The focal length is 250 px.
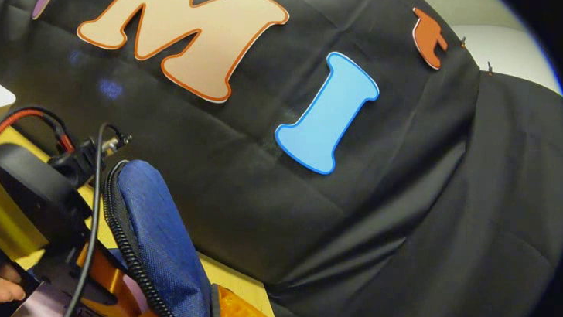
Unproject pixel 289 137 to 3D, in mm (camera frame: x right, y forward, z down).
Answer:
(19, 532, -51)

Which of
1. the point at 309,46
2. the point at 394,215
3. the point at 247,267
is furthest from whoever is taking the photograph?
the point at 394,215

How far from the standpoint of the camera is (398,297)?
60.2 centimetres

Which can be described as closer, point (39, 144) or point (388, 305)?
point (39, 144)

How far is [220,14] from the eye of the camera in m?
0.427

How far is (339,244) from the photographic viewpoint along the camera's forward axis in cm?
62.8

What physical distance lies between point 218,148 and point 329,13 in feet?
1.535

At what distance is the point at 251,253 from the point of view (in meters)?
0.567

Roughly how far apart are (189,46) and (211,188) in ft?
1.132

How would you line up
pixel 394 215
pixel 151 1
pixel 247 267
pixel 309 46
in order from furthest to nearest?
pixel 394 215
pixel 247 267
pixel 309 46
pixel 151 1

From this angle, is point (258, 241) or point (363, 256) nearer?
point (258, 241)

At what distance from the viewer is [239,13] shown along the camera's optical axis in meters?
0.438

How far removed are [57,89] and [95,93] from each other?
112 mm

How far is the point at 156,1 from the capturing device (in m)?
0.376

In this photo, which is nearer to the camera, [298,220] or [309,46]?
[309,46]

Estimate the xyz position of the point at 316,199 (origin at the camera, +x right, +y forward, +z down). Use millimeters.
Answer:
(86, 579, 105)

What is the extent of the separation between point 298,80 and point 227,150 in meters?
0.230

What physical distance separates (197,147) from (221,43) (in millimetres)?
252

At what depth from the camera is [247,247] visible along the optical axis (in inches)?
22.08

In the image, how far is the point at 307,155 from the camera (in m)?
0.551

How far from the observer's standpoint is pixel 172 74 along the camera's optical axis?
43.8 centimetres

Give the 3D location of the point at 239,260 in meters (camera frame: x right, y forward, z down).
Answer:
(-0.093, 0.564, 0.287)

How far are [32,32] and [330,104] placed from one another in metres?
0.764
